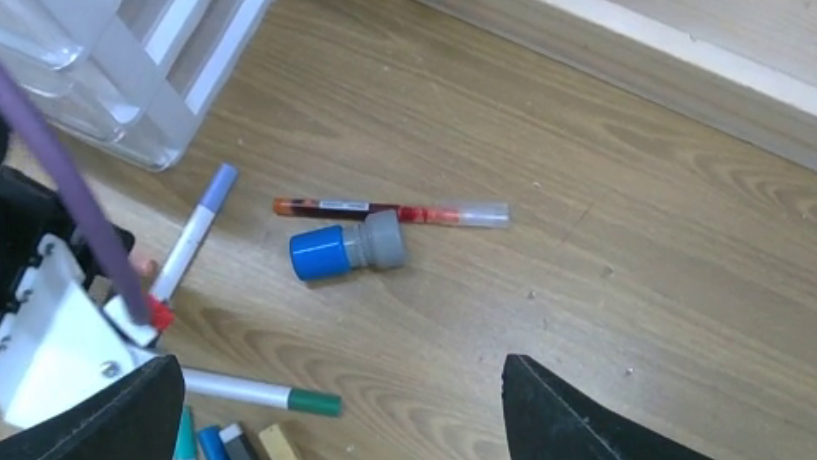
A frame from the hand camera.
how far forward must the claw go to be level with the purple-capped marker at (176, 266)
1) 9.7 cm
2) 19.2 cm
2
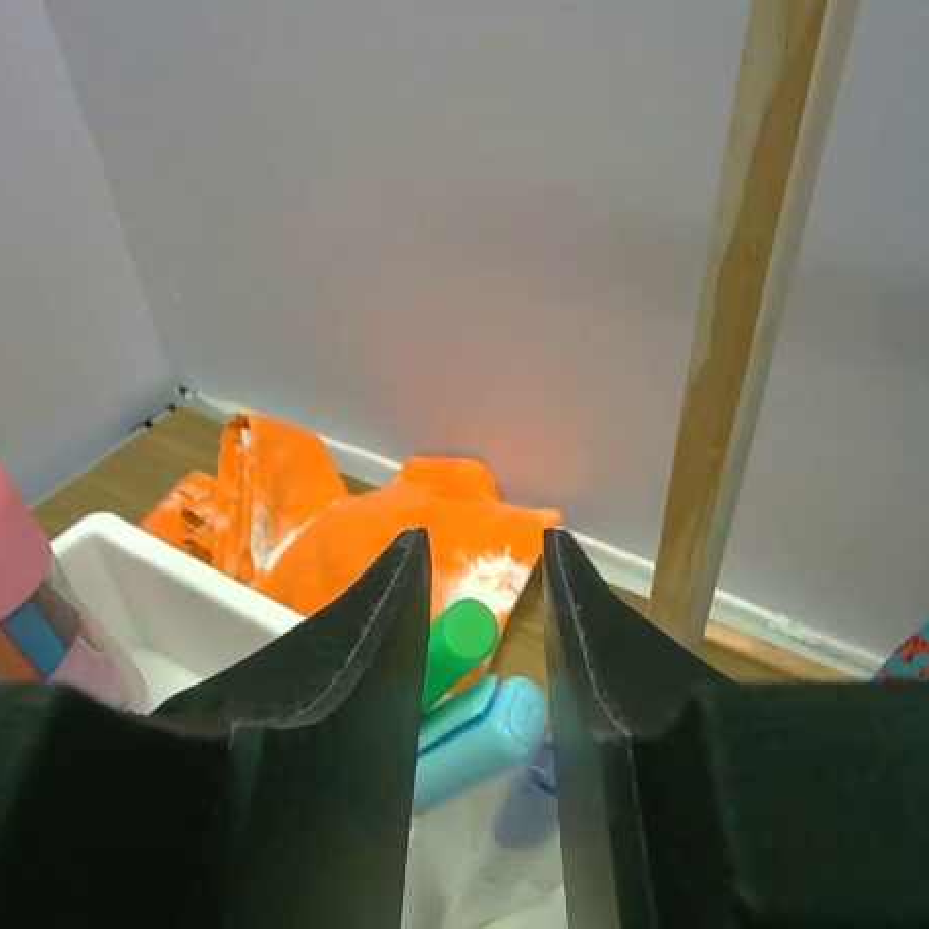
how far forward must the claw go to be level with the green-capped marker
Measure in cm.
1.0 cm
